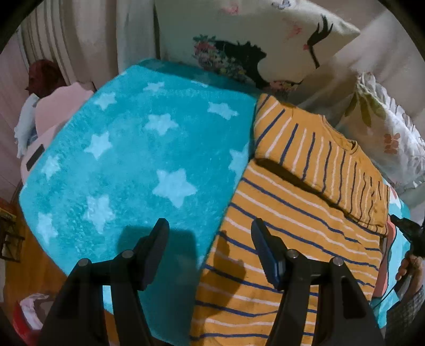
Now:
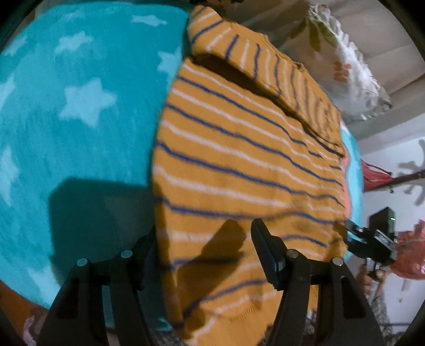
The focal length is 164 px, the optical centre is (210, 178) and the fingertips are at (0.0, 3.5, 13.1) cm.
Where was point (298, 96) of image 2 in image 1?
[344, 185]
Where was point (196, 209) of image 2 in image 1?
[234, 278]
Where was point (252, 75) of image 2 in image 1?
[301, 177]
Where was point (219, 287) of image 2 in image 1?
[234, 331]
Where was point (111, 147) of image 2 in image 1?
[189, 225]
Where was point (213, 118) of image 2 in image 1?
[264, 214]
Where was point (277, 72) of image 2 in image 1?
[327, 163]
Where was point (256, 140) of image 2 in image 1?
[294, 233]
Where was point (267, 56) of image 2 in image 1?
[320, 147]
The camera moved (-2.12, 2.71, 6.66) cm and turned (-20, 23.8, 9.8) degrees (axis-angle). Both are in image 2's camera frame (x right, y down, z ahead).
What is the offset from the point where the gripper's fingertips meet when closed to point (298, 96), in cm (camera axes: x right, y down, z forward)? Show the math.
Match in image 1: (344, 185)
Lens distortion: too large to triangulate
Depth ≈ 22.4 cm
Right of the camera ≈ 15.0 cm
Down from the camera ≈ -13.9 cm
Offset = (right, down, depth) - fingertips = (15.0, -13.9, 22.4) - (0.0, 3.5, 13.1) = (15.0, -17.4, 9.3) cm
Between the fingers? no
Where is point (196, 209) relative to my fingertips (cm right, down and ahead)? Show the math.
Match in image 1: (234, 278)
Lens distortion: too large to triangulate
Depth ≈ 12.5 cm
Right of the camera = (x - centre x) · depth / focal length = (196 - 210) · 12.5 / 164 = -1.1 cm
Down from the camera = (y - centre y) · depth / focal length = (209 - 178) · 12.5 / 164 = 2.4 cm
Offset = (right, down, depth) - fingertips = (-1.1, 2.4, 12.5) - (0.0, 3.5, 13.1) = (-1.1, -1.1, -0.6) cm
Between the fingers? maybe
